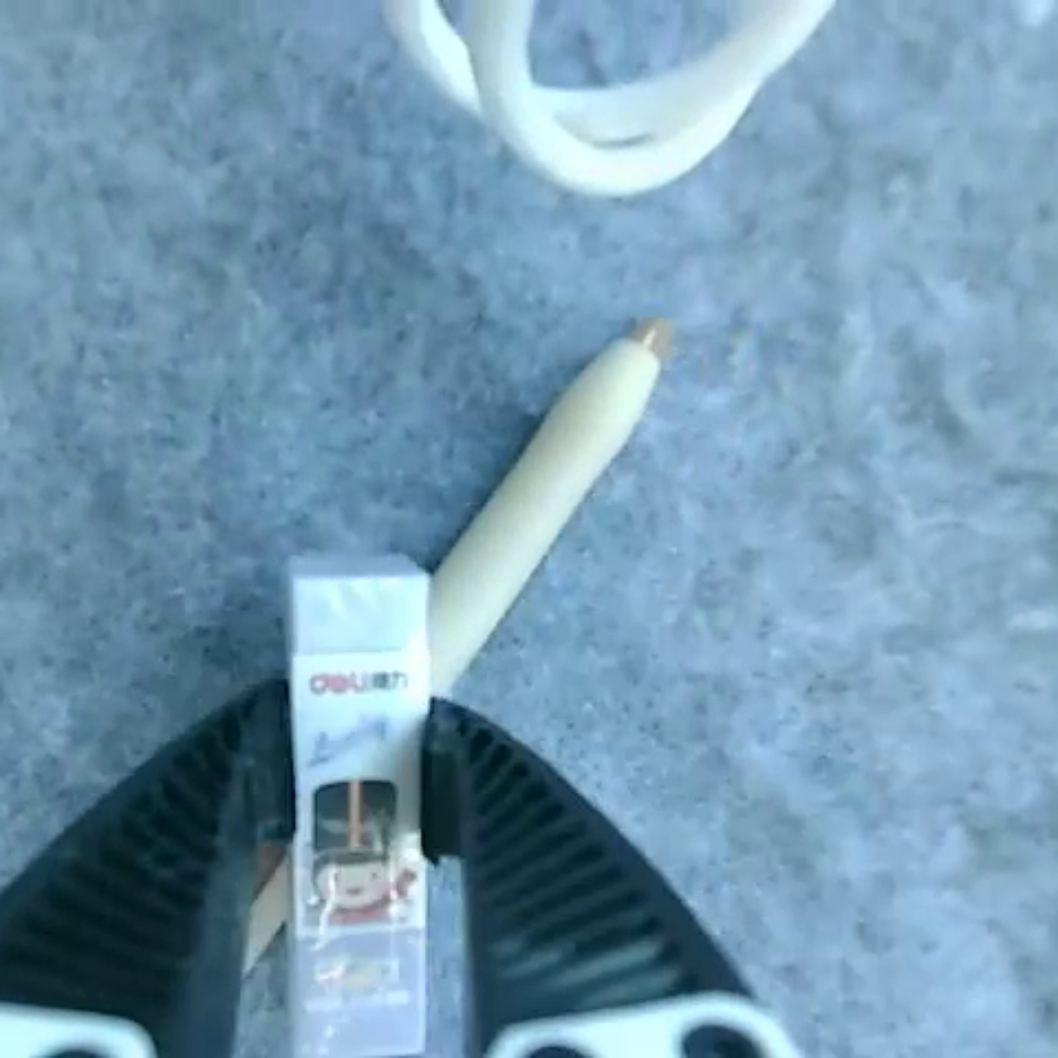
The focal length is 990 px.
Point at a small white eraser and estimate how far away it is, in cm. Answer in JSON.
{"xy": [360, 666], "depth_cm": 11.5}
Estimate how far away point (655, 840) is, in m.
0.14
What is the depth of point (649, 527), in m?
0.14
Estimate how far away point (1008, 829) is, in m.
0.14
